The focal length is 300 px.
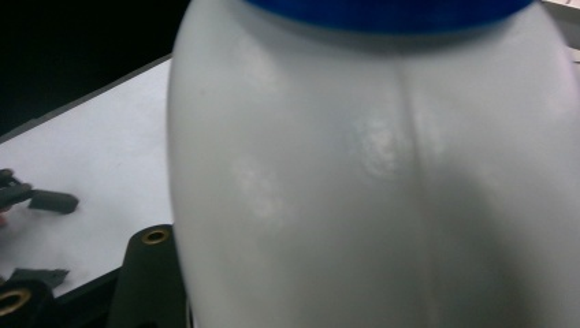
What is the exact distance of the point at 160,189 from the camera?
13.88 inches

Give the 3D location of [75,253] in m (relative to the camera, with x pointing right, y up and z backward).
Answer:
(-0.220, -0.093, -0.304)

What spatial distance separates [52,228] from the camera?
12.68 inches

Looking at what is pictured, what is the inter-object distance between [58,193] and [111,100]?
0.623 feet

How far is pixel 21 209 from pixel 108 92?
21.1 cm

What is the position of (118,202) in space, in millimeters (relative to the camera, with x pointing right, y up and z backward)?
(-197, -45, -341)

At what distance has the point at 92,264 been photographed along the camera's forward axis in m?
0.298

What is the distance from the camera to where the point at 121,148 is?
0.393 metres

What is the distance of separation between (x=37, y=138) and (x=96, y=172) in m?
0.122

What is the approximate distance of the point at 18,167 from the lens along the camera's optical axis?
0.376 meters

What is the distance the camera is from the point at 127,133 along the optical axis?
0.410 meters

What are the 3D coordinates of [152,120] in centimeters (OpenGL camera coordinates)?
(-19.7, 6.1, -42.5)

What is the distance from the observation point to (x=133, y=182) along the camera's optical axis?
0.359m

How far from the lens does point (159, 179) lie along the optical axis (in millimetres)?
361

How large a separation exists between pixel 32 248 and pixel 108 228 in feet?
0.250

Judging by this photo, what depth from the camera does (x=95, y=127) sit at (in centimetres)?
41.7

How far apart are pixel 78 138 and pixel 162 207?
0.591 ft
